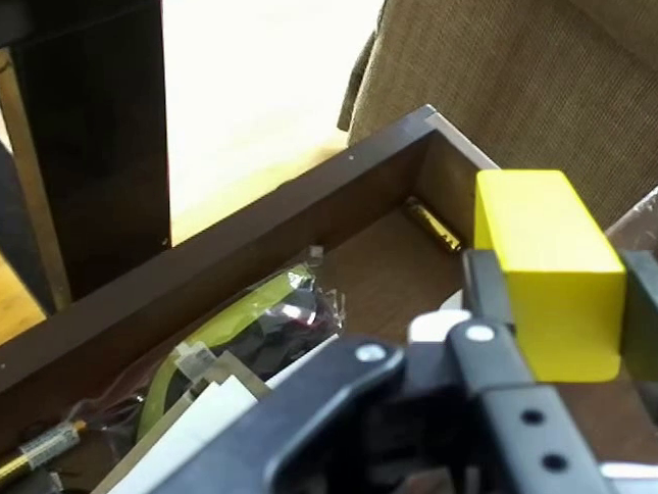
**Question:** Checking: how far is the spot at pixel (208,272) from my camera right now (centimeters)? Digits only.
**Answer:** 38.8

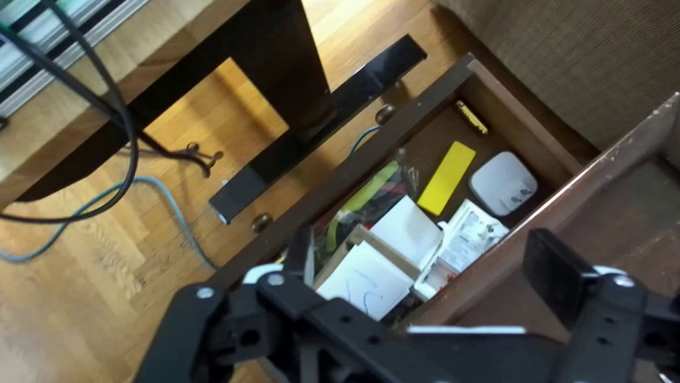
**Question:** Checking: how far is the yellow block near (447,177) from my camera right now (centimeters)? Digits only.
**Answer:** 44.3

